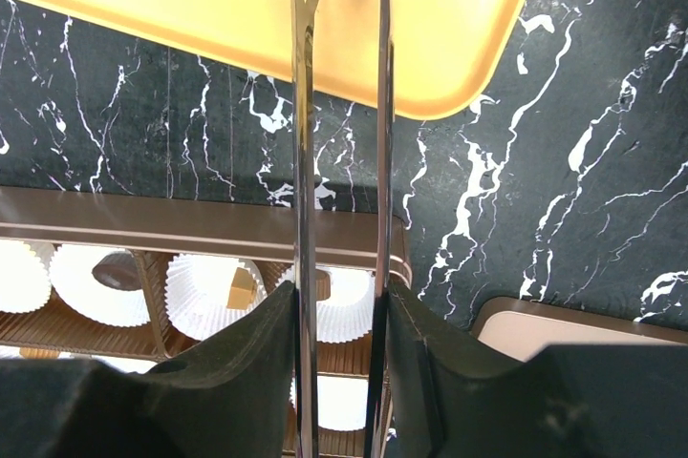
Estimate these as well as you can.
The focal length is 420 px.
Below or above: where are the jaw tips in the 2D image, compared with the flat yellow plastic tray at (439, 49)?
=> below
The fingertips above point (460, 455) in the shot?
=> yes
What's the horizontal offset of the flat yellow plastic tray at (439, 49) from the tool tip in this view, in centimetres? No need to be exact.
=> 5 cm right
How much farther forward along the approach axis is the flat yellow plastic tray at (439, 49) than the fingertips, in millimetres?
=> around 133 mm
